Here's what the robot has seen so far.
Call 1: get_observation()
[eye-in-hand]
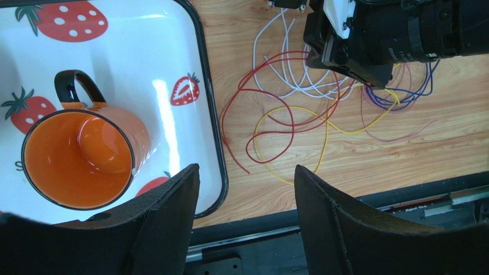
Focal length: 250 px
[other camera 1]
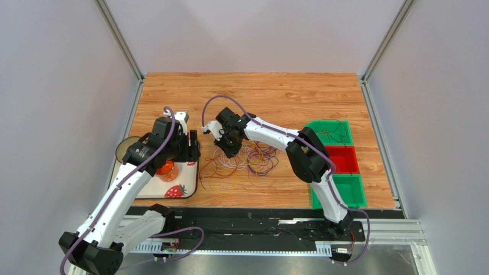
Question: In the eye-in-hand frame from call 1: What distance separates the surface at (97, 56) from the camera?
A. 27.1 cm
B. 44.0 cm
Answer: A

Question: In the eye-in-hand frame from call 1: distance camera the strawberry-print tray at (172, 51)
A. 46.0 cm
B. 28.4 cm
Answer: B

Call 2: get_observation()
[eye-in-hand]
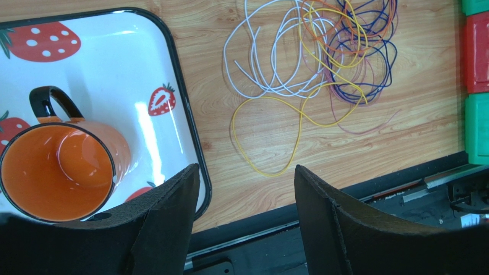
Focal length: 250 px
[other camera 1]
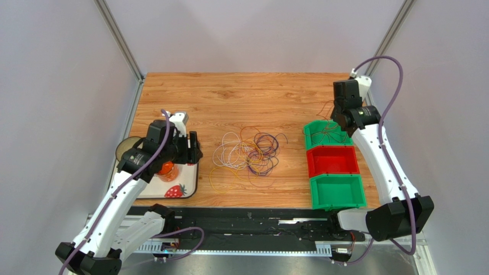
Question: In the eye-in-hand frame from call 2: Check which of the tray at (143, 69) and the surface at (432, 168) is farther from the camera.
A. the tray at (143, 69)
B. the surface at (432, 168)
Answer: B

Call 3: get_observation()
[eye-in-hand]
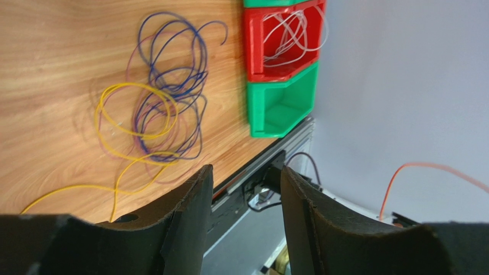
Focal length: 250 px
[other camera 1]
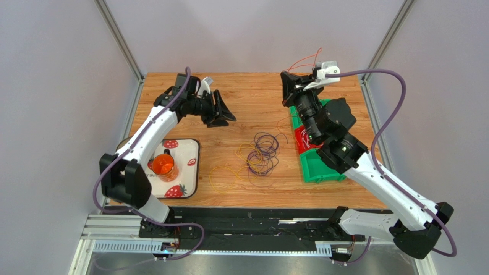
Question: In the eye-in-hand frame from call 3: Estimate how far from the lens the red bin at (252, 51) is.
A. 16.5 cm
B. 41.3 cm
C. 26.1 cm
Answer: B

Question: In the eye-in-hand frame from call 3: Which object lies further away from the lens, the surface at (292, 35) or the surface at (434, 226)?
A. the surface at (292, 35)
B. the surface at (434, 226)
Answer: A

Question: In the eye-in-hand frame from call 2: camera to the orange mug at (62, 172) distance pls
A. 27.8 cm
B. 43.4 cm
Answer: A

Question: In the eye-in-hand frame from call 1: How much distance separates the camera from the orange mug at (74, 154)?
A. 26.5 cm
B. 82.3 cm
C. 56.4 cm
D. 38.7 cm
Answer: A

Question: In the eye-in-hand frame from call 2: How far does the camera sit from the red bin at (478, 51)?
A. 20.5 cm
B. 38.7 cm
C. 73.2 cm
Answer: B

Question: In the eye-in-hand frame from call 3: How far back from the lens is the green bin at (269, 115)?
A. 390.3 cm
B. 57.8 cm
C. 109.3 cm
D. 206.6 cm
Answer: B

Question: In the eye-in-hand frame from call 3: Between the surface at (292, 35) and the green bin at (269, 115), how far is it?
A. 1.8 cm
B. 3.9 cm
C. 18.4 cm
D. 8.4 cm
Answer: C

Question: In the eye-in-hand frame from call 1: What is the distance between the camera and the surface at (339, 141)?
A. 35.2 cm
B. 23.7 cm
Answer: A

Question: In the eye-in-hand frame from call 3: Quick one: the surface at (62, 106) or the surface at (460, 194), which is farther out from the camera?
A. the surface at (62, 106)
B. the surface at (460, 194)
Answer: B

